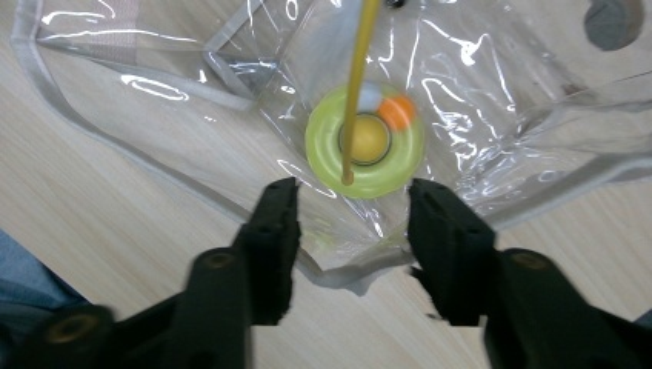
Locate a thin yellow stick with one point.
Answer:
(357,85)

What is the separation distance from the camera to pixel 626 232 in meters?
0.31

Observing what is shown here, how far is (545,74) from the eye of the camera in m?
0.28

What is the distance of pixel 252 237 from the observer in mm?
75

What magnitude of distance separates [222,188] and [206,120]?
2.38 inches

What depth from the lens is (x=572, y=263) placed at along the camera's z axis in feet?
1.04

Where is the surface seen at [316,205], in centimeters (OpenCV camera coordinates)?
(-0.9, 1.9, 30.3)

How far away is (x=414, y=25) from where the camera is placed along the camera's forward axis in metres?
0.27

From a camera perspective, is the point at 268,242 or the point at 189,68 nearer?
the point at 268,242

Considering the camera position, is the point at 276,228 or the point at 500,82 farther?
the point at 500,82

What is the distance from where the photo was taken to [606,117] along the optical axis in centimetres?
28.5

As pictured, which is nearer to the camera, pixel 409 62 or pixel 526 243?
pixel 409 62

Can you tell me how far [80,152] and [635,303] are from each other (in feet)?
1.77

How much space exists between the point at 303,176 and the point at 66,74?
21.8cm

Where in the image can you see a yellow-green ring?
[366, 142]

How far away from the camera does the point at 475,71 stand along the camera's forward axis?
11.05 inches

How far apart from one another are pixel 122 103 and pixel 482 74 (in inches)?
12.10

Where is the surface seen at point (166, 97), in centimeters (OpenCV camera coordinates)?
(-13.5, -7.4, 28.3)

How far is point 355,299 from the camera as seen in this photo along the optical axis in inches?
12.68
